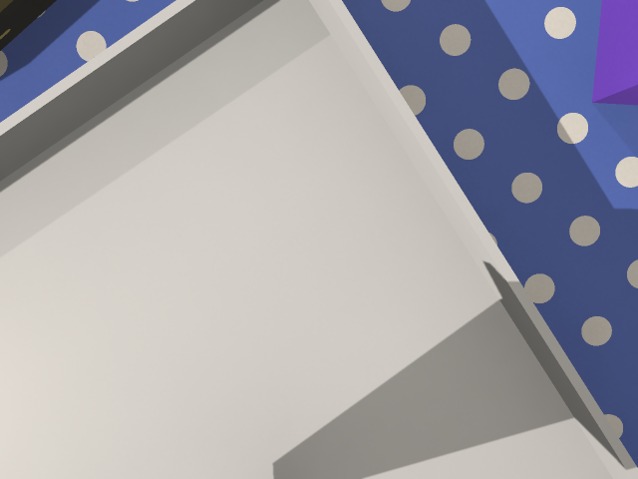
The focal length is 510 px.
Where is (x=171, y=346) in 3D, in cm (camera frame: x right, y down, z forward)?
(-3.5, 2.5, 12.0)

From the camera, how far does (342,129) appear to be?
116 millimetres

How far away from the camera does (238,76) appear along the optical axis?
0.116 meters

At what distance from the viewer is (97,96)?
0.109 metres

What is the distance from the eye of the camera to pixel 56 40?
0.119 meters

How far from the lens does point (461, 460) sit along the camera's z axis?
0.120 m

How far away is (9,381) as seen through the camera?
4.81 inches

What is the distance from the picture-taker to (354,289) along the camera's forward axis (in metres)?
0.118

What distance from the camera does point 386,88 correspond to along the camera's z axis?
0.097 meters

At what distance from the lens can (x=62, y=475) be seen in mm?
123
